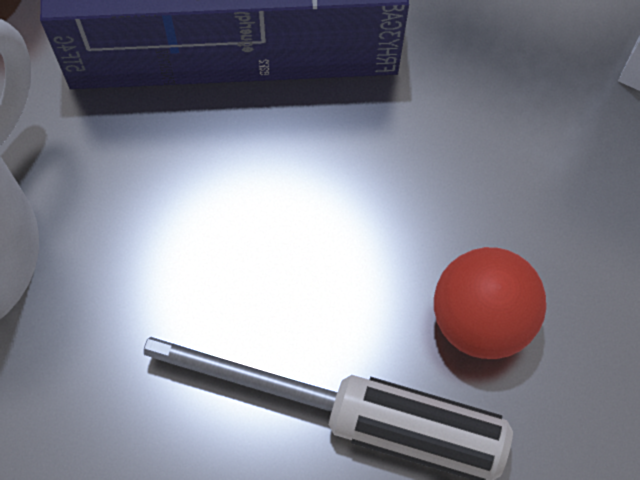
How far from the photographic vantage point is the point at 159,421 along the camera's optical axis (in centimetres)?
44.6

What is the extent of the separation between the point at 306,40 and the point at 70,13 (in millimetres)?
93

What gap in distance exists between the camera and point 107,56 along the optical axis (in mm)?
467

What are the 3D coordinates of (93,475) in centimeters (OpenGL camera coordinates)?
(-8.6, -9.0, -43.9)

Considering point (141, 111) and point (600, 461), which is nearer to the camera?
point (600, 461)

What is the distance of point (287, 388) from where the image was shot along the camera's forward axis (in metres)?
0.434

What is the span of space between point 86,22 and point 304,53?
3.52 inches

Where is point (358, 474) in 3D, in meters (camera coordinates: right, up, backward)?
(0.015, -0.090, -0.440)

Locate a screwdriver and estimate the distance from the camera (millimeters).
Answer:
(376, 414), 423 millimeters

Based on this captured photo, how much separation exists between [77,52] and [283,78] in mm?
88

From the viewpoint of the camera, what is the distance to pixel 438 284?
1.438 feet

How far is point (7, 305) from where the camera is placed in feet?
1.493

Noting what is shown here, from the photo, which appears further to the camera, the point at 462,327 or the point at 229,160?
the point at 229,160

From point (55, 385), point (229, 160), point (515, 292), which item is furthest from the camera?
point (229, 160)

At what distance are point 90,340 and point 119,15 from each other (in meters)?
0.128

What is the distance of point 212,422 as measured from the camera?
446 mm

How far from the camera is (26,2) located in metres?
0.507

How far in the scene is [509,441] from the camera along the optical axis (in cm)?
42.3
